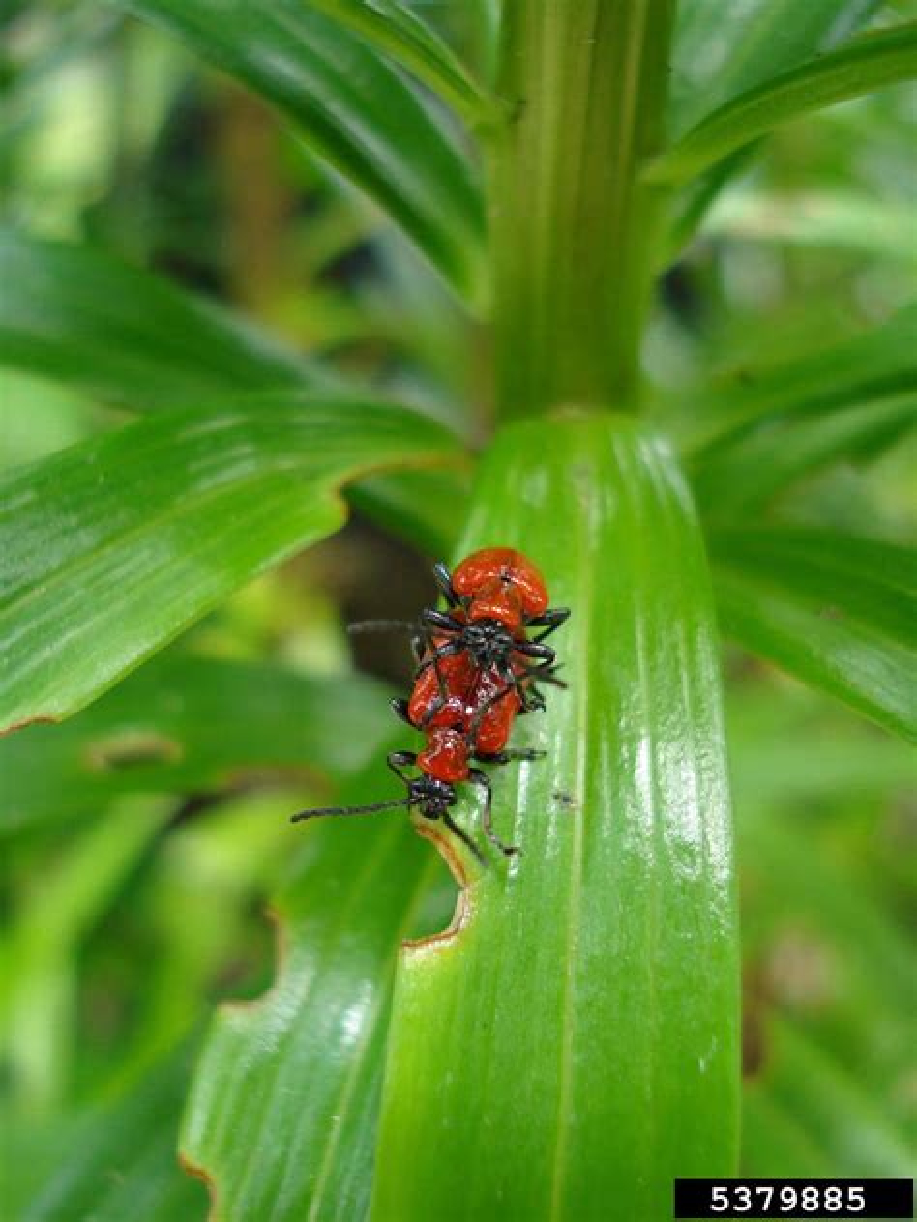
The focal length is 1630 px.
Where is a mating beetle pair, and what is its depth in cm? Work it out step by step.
Pixel: (471, 683)
Edges: (424, 814), (517, 552)
Size in pixels = sqrt((517 - 424)**2 + (814 - 552)**2) = 278 px
Physical size ~ 1.0 cm
Depth = focal length * physical size / size in pixels = 1630 * 1.0 / 278 = 5.9 cm
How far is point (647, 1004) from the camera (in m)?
0.05
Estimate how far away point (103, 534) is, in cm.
5.6
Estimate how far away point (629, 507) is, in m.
0.06
